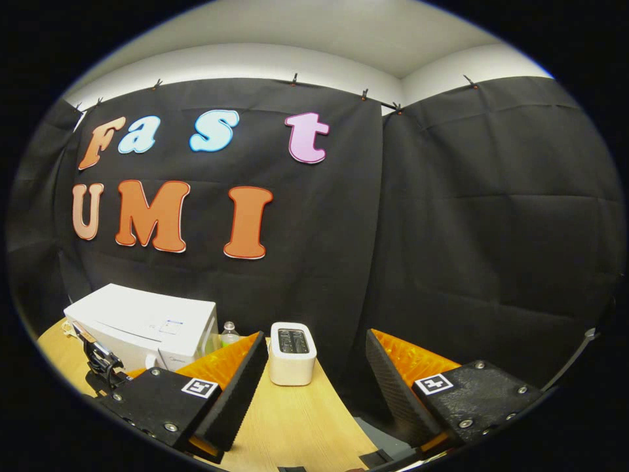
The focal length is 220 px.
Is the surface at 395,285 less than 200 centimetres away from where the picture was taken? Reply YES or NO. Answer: YES
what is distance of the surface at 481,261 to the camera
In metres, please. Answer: approximately 0.496 metres
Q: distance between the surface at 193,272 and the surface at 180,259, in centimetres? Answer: approximately 7.9 centimetres
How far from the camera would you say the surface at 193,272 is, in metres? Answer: approximately 0.715 metres
